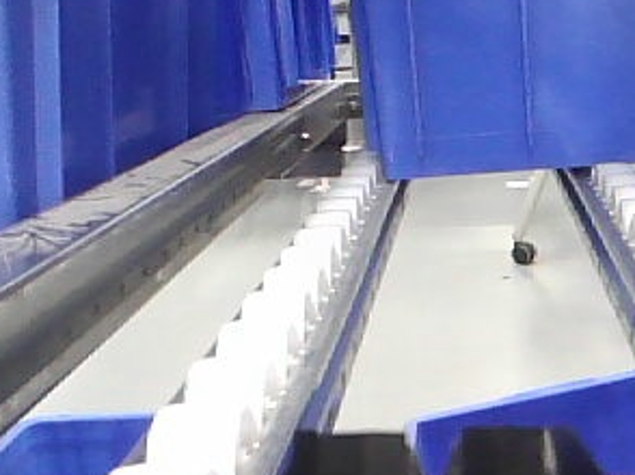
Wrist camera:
camera range to the spot at (x=11, y=96): 47.0cm.
sensor-to-spot at (x=476, y=44) distance: 61.9cm.
the spot at (x=85, y=87) distance from lens: 54.4cm.
true distance the spot at (x=458, y=48) to the spot at (x=156, y=242): 23.1cm.
camera range to the spot at (x=156, y=242): 49.6cm.
the spot at (x=458, y=48) depth from viewpoint: 62.4cm.
the spot at (x=316, y=227) depth (from camera): 54.8cm.
depth reading for the spot at (x=42, y=232): 42.6cm.
